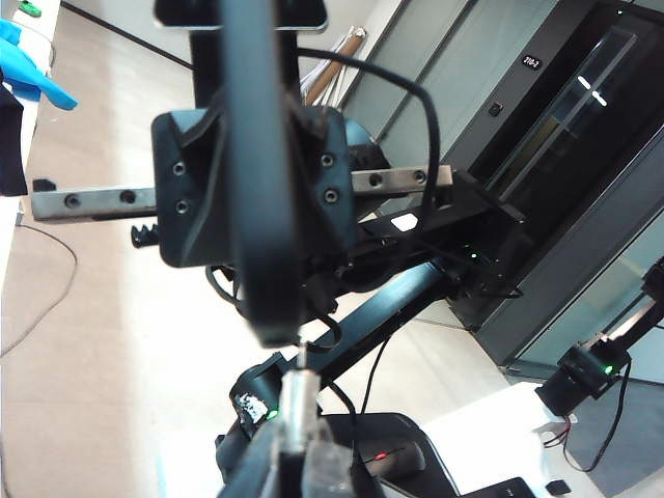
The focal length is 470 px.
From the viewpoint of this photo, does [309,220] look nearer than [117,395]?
Yes

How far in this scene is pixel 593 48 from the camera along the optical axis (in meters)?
3.069

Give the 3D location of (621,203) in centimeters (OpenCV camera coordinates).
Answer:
(167.6, -27.7, 282.5)

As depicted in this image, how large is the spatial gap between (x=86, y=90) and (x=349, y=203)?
3.358 metres

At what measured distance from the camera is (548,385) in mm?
775

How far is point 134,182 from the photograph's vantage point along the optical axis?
7.934ft

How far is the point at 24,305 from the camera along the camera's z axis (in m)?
1.477

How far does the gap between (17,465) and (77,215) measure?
1240 mm

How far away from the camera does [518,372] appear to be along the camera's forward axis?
3.160m

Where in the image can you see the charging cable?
[299,383]

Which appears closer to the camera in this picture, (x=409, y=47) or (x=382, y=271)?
(x=382, y=271)

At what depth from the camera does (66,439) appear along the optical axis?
1220 millimetres

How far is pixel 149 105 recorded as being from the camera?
3.382m

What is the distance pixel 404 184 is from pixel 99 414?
1408mm

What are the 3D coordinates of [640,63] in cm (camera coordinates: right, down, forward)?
(181.0, -112.7, 284.9)

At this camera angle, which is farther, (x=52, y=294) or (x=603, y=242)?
(x=603, y=242)

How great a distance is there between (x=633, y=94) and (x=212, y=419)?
2.948 meters

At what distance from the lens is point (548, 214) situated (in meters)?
3.057
